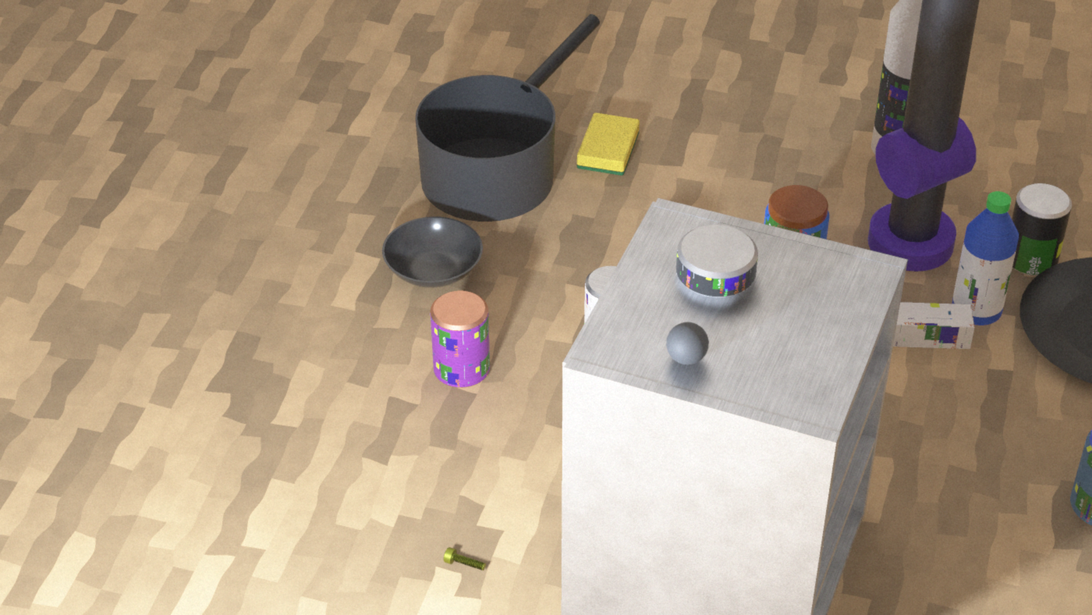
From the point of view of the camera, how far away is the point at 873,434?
2201mm

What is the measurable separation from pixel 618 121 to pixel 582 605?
3.045ft

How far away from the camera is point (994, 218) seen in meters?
2.456

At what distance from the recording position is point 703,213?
6.866 ft

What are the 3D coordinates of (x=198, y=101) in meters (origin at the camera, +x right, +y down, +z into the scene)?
(-0.535, -0.318, 2.930)

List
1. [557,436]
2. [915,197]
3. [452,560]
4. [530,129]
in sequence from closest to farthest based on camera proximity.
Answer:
1. [452,560]
2. [557,436]
3. [915,197]
4. [530,129]

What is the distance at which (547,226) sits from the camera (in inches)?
106.60

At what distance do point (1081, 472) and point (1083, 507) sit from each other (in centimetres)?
4.7

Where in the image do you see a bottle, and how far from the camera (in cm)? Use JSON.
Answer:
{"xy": [987, 261], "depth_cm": 247.9}

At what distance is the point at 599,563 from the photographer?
2.097m

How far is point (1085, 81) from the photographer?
2.964 meters

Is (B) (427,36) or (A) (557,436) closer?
(A) (557,436)

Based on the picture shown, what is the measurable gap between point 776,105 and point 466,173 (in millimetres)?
547

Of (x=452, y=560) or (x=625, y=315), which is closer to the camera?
(x=625, y=315)

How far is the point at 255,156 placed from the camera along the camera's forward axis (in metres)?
2.828

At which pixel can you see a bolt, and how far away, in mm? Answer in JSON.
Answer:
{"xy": [462, 559], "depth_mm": 2240}

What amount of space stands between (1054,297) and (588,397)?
36.44 inches

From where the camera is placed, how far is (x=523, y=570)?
224.5cm

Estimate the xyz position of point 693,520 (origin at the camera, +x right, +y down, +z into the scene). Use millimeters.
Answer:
(154, 222, 1990)
